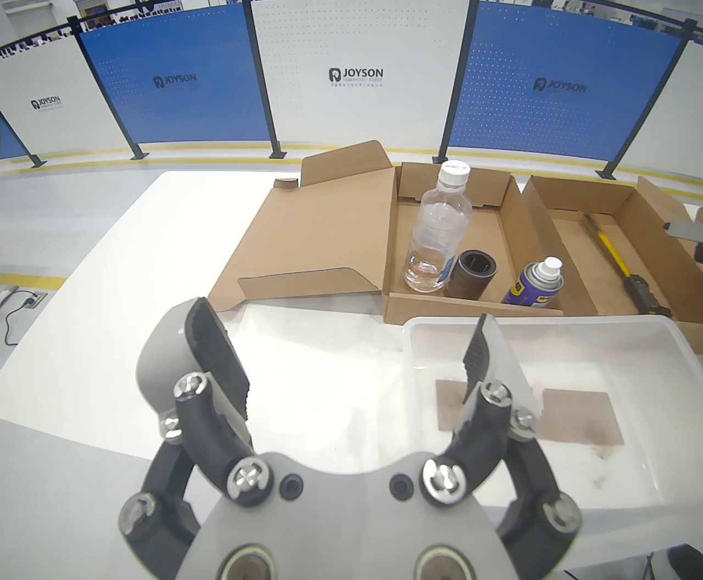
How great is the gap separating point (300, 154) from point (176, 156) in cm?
127.4

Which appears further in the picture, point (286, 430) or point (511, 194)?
point (511, 194)

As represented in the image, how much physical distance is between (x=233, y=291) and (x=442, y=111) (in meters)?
2.377

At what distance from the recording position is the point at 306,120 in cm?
219.9

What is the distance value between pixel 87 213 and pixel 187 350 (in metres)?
2.947

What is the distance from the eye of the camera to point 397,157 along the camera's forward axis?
225.8cm

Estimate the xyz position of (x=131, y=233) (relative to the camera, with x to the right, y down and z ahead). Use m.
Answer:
(-0.433, -0.137, 0.511)

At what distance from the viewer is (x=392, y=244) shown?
0.437m

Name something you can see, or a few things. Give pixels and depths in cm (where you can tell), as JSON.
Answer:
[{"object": "clear tray", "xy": [658, 352]}, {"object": "tabletop", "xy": [163, 265], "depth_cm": 45.4}]

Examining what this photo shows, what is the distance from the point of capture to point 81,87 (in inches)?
83.32

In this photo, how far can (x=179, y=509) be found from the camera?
0.070m

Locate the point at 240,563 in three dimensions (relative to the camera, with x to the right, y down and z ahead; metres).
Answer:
(-0.021, 0.052, 0.049)

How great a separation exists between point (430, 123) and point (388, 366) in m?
2.414

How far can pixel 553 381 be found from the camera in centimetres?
31.4

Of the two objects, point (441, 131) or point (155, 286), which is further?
point (441, 131)

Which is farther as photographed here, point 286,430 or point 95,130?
point 95,130

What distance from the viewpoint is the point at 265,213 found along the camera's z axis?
520mm

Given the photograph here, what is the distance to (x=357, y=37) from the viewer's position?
5.643ft
